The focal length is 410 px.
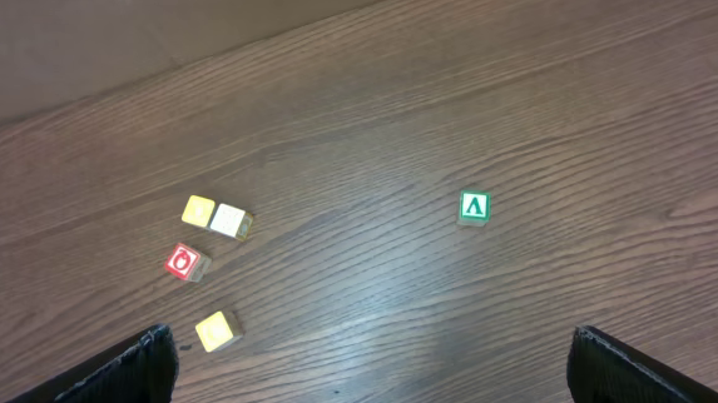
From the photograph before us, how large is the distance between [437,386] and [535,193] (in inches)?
8.89

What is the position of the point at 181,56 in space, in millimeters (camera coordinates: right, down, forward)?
(-227, -185, 521)

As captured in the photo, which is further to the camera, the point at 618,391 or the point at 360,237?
the point at 360,237

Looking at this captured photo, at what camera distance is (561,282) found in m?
0.409

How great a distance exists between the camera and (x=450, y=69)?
1.606ft

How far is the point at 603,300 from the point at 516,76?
0.875ft

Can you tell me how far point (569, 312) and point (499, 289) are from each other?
0.233ft

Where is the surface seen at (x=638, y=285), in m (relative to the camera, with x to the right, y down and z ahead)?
(0.282, 0.085, 0.400)

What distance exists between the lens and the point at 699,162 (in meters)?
0.426

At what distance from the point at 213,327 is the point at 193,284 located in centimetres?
6.8

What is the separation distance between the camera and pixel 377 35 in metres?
0.514

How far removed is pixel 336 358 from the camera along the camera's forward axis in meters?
0.415

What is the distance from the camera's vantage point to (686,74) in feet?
1.490

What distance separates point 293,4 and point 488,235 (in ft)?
1.176

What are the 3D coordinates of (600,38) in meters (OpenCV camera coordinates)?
(0.293, -0.198, 0.478)

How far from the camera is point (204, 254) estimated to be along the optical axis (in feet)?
1.512

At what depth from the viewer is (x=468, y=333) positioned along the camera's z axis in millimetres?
407

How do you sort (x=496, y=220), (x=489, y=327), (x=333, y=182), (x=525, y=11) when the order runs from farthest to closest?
(x=525, y=11)
(x=333, y=182)
(x=496, y=220)
(x=489, y=327)

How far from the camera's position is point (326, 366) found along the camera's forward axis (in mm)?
414

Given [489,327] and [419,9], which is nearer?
[489,327]

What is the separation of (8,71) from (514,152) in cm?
58.4

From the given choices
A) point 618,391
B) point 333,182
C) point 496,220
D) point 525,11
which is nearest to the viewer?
point 618,391

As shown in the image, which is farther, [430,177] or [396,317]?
[430,177]
